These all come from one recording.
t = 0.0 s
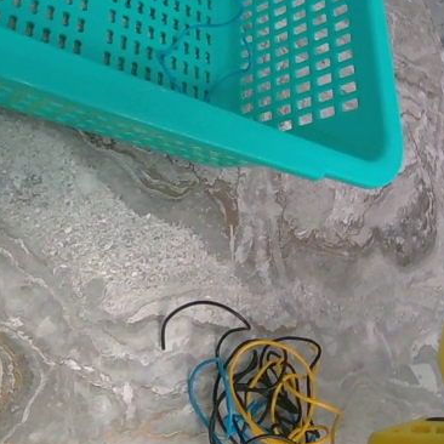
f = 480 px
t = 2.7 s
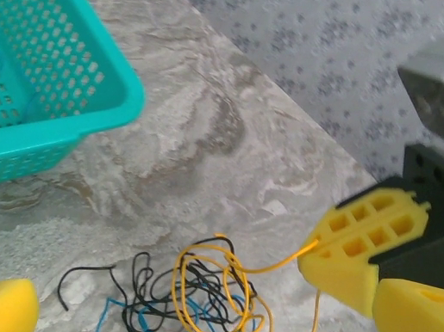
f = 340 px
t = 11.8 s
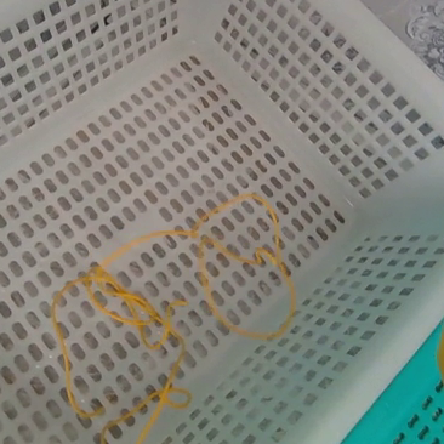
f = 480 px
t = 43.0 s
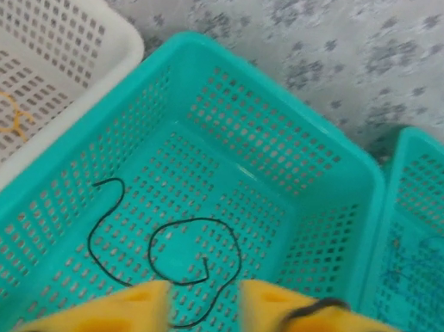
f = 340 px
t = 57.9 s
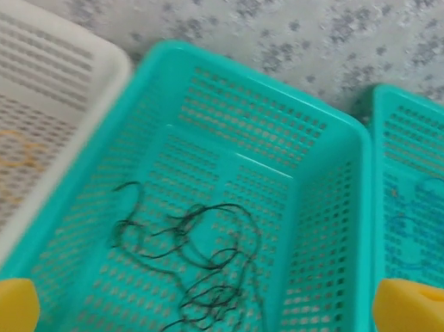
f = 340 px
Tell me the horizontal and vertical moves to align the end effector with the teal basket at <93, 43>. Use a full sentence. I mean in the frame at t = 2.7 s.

To aim the arm at the teal basket at <93, 43>, jog it 81 millimeters to the left and 51 millimeters up.

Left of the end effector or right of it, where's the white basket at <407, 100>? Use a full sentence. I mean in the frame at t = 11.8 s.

The lateral correction needed for the white basket at <407, 100> is to the right.

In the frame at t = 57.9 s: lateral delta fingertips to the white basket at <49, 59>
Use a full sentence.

The lateral offset of the white basket at <49, 59> from the gripper fingertips is 169 millimeters to the left.

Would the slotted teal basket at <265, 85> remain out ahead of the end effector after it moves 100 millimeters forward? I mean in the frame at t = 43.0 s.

Yes

